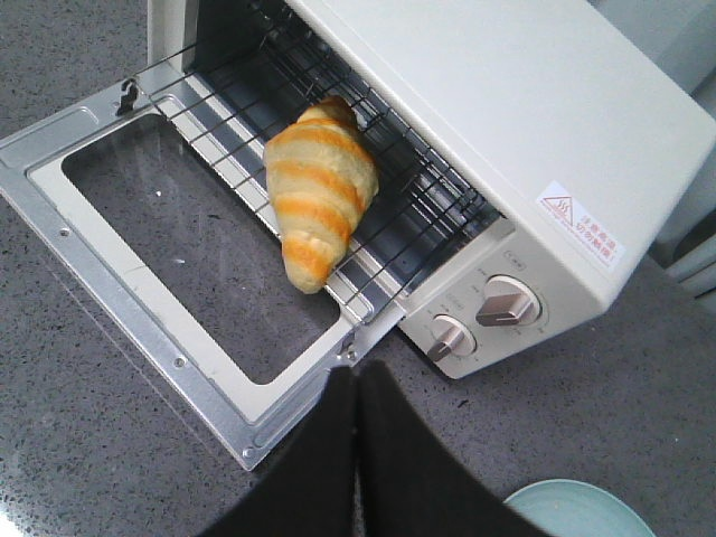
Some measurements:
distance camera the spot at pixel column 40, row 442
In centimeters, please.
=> 34.4 centimeters
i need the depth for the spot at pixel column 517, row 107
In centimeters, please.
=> 32.5 centimeters
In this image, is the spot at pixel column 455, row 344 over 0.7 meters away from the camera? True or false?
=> false
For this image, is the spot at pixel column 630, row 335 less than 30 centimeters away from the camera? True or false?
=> false
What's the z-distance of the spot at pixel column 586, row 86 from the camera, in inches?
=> 14.1 inches
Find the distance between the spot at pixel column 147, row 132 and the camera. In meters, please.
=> 0.450 meters
